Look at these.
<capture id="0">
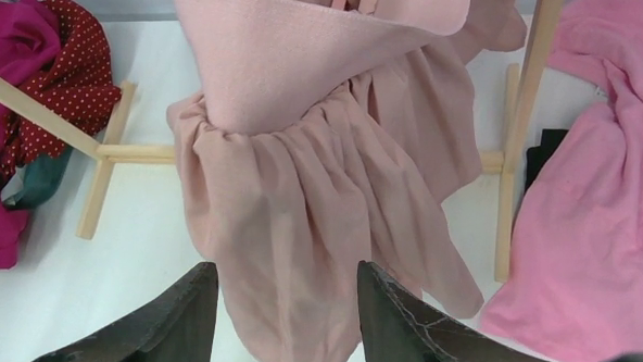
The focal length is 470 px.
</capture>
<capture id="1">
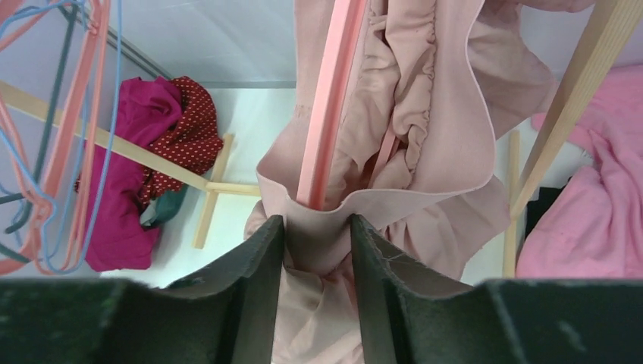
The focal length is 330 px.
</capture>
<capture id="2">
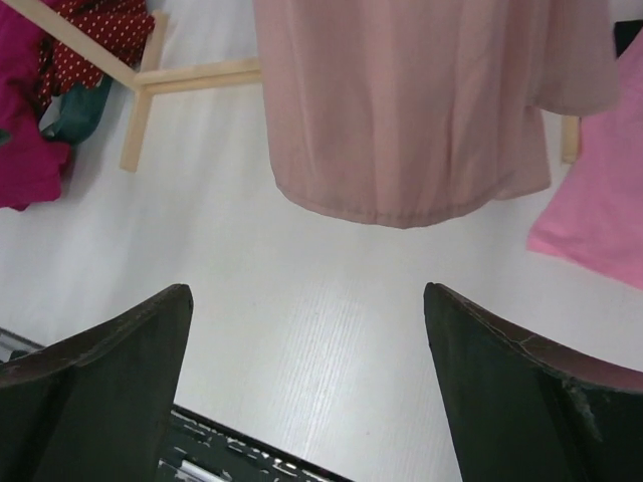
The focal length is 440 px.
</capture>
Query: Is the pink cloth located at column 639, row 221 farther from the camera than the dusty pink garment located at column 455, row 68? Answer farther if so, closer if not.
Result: Farther.
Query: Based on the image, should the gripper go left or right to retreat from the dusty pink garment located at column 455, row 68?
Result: Left.
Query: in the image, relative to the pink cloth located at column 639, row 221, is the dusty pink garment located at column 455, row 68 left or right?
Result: Left.
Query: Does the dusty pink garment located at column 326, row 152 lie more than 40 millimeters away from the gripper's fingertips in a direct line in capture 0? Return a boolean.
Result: True
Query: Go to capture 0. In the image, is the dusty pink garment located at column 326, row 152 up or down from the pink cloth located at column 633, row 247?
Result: Up.
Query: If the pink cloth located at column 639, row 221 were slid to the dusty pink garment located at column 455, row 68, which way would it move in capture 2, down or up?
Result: Up.
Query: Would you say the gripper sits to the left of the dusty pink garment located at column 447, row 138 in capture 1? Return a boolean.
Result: True
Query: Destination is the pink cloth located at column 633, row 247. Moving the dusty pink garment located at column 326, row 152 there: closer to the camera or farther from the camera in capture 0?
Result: Farther.
